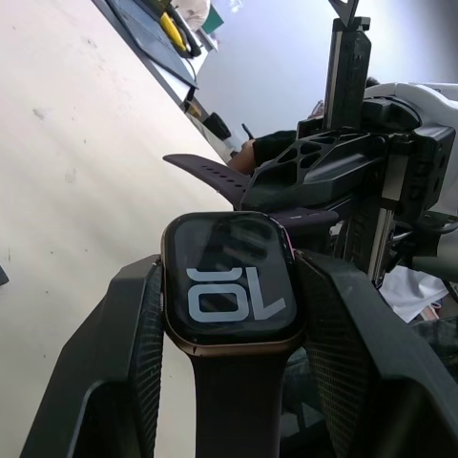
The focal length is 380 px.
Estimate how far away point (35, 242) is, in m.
0.200
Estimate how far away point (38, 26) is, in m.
0.342
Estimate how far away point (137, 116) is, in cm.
41.5
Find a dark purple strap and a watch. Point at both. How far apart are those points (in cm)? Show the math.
Dark purple strap: pixel (237, 386), depth ≈ 8.7 cm
Watch: pixel (233, 296), depth ≈ 8.6 cm
Difference in the image plane ≈ 2.1 cm
Depth difference = 8.7 - 8.6 = 0.1 cm
Straight-line distance = √(difference in the image plane² + depth difference²) = √(2.1² + 0.1²) = 2.1 cm
